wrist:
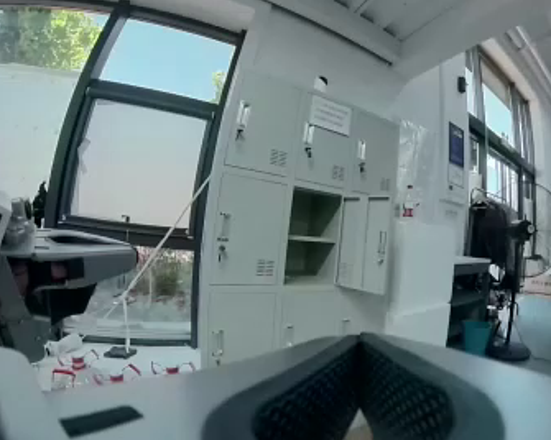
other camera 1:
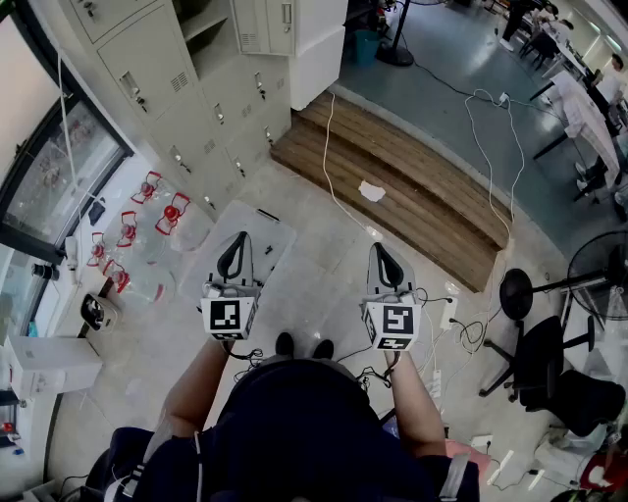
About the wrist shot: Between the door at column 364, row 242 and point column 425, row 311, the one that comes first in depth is the door at column 364, row 242.
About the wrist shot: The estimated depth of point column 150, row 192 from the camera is 159 cm.
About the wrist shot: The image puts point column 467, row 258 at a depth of 165 cm.
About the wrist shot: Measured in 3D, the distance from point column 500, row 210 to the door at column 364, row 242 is 210 cm.
